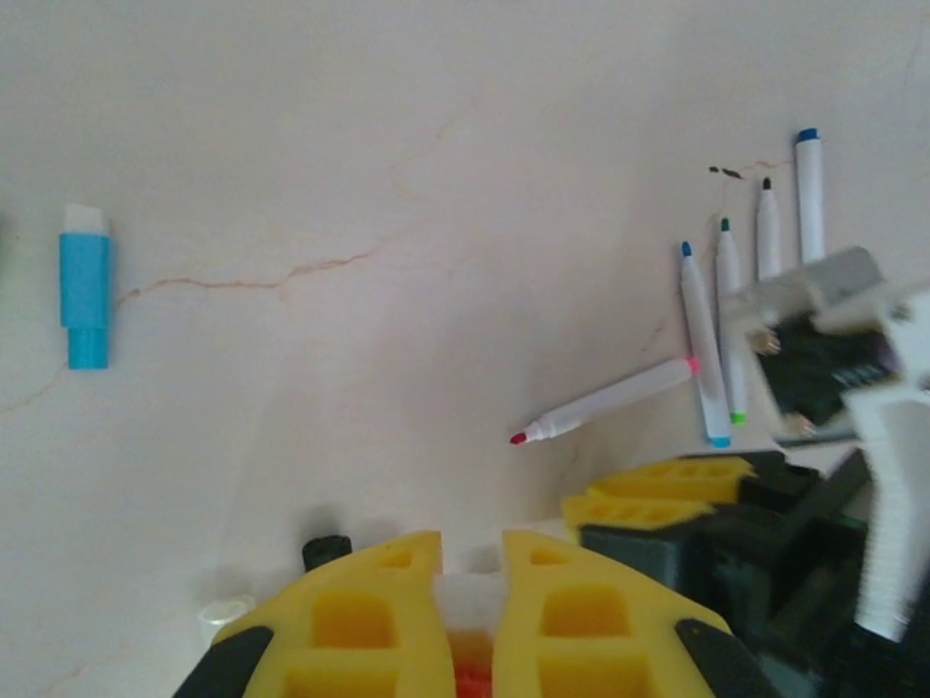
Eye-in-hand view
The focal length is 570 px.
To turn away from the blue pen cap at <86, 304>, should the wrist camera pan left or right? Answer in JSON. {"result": "right"}
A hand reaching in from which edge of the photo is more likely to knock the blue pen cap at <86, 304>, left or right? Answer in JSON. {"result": "left"}
